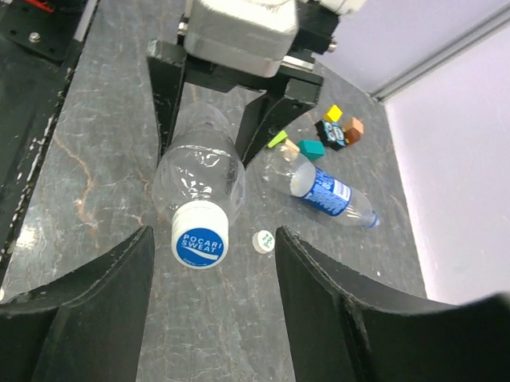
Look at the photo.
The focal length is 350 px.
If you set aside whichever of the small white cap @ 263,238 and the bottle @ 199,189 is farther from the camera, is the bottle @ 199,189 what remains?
Yes

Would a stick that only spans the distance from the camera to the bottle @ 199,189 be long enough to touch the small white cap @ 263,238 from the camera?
No

